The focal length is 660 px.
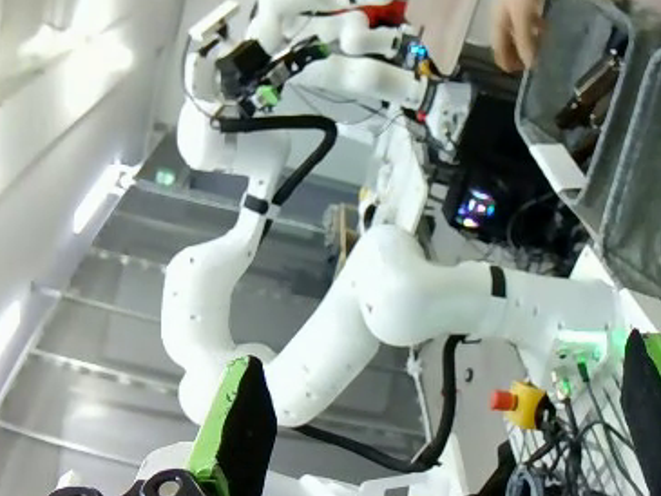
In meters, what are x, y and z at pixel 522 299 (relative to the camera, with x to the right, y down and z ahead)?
(0.277, 0.077, 0.932)

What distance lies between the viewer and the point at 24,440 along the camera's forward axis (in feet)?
9.389

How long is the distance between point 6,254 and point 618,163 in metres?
3.057

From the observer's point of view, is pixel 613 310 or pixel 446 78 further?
pixel 446 78

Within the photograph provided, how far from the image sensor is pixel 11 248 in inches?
121.27

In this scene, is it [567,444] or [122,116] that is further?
[122,116]

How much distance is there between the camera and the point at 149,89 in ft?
16.466

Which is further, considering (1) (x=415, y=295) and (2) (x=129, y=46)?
(2) (x=129, y=46)

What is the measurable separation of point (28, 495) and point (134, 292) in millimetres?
1561

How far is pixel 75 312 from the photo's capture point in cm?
363.4

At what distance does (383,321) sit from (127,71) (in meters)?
4.027

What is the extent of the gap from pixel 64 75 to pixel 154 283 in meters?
1.430

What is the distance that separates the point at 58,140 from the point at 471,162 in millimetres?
2402

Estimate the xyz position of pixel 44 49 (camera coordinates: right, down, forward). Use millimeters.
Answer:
(-1431, -937, 2955)

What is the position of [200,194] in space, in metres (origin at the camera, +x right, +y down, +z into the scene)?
(-1.002, -0.397, 4.996)

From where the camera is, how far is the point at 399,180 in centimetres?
225.1

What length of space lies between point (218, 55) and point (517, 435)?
0.806 metres

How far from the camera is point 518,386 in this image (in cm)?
107.3

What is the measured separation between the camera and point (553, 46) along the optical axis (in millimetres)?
861

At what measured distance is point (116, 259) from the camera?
4109 millimetres

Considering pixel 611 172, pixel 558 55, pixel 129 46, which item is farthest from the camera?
pixel 129 46

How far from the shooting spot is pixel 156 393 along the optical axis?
3417 mm

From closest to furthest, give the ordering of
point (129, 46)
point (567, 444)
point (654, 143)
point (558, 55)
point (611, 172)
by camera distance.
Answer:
1. point (654, 143)
2. point (611, 172)
3. point (558, 55)
4. point (567, 444)
5. point (129, 46)
